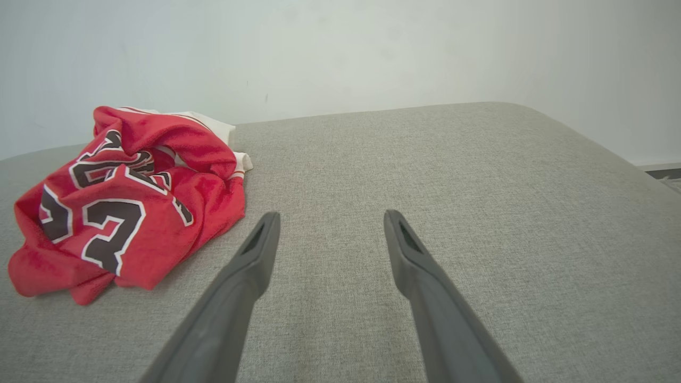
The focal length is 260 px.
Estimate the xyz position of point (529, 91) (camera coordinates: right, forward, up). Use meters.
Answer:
(0.432, 0.586, 0.278)

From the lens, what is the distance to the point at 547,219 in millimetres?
211

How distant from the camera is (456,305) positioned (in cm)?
6.8

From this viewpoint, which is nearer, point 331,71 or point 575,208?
point 575,208

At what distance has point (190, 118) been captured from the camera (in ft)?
0.748

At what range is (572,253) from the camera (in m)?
0.187

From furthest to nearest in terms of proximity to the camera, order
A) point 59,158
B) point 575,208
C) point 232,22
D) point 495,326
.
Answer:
point 232,22 → point 59,158 → point 575,208 → point 495,326

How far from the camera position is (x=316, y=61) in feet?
1.763

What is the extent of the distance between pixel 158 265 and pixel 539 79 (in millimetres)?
771

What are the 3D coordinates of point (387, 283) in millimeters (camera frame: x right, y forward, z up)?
(32, 179, -49)

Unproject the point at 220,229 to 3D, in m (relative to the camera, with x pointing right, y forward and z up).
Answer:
(-0.098, 0.212, -0.014)

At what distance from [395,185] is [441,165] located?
0.062m

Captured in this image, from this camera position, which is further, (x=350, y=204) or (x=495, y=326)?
(x=350, y=204)

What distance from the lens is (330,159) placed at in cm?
29.6

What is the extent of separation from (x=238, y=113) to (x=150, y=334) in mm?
537

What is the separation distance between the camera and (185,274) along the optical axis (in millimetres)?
194

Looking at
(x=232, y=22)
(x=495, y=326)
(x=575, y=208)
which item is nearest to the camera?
(x=495, y=326)

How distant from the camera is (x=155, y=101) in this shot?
0.571 metres

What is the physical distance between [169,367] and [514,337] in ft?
0.573

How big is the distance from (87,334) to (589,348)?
31.6 cm

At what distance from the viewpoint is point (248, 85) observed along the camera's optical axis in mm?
561

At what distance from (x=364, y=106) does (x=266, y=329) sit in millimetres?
541
